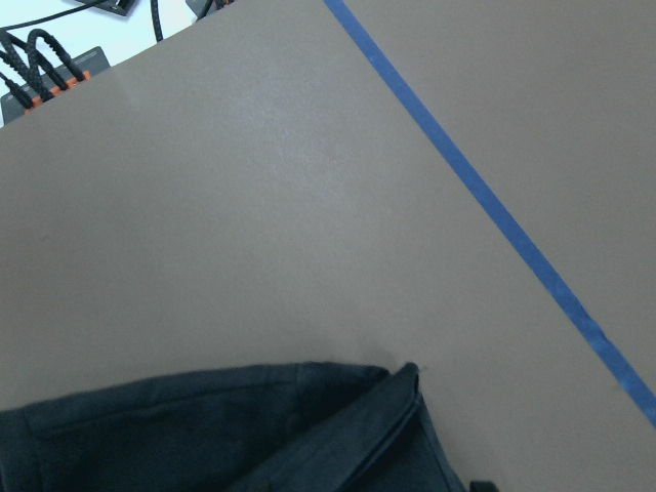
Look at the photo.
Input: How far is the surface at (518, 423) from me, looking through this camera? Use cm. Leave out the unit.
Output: 22
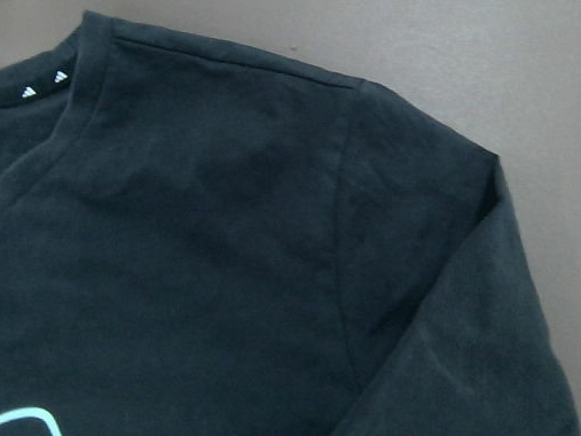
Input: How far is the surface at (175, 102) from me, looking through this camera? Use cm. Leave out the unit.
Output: 26
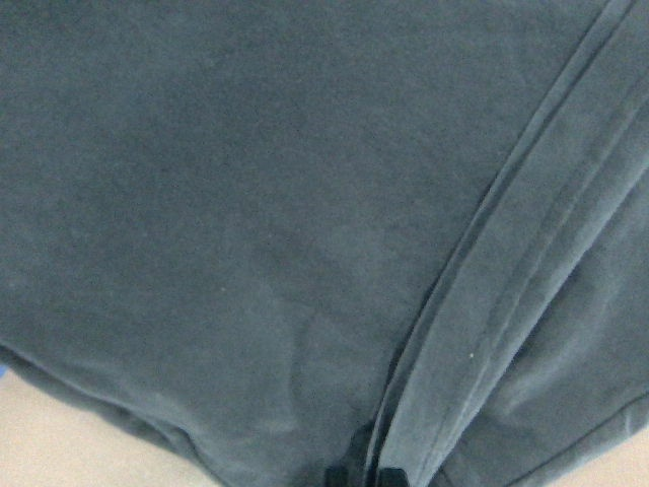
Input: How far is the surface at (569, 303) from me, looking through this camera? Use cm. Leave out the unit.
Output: 17
